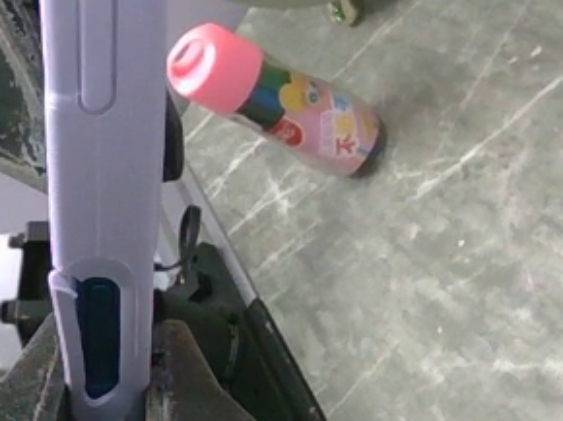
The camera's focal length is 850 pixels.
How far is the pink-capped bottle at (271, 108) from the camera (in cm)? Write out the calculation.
True size ≈ 3.7 cm
Edges: (260, 130), (291, 70)
Apparent size = √((291 − 260)² + (130 − 70)²) = 68 px
Depth = focal length × true size ÷ apparent size = 850 × 3.7 ÷ 68 = 46.2 cm
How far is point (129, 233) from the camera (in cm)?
9.5
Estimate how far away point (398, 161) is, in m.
0.48
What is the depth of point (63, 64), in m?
0.09
